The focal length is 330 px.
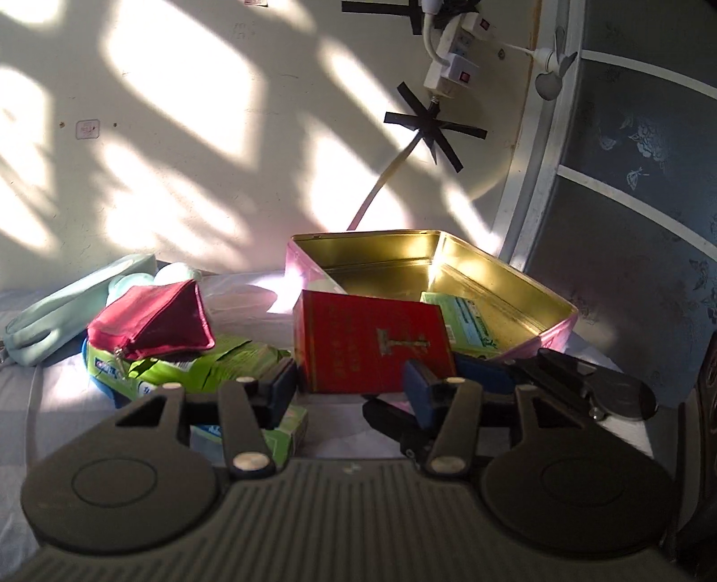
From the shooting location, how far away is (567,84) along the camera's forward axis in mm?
480

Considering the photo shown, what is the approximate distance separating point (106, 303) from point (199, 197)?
0.633ft

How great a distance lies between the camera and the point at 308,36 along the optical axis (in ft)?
1.120

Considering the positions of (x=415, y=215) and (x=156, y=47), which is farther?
(x=415, y=215)

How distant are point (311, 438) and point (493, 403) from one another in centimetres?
18.7

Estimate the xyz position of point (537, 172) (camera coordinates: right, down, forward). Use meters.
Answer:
(0.398, -0.246, 0.600)

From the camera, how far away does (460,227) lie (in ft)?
2.113

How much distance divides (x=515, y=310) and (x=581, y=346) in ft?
0.420

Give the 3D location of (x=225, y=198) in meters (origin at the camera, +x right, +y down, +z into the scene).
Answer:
(-0.165, -0.119, 0.414)

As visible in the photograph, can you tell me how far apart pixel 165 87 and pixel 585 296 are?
30.78 inches

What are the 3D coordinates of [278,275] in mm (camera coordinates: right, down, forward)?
(-104, -19, 486)

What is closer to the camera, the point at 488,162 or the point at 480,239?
the point at 488,162

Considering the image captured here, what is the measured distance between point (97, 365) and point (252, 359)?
14.3 centimetres

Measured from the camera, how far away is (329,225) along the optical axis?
1.666 ft

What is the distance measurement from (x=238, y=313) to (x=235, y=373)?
17.9cm

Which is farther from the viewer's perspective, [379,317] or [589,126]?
[589,126]

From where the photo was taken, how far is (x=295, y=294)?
16.98 inches

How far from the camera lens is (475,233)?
0.673 m

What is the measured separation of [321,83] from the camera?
386 millimetres

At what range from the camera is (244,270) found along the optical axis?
479mm

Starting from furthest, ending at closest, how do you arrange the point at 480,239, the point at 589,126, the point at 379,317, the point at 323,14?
the point at 480,239
the point at 589,126
the point at 323,14
the point at 379,317

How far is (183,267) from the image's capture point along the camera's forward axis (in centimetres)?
30.2

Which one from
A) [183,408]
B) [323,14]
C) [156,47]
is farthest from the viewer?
[323,14]
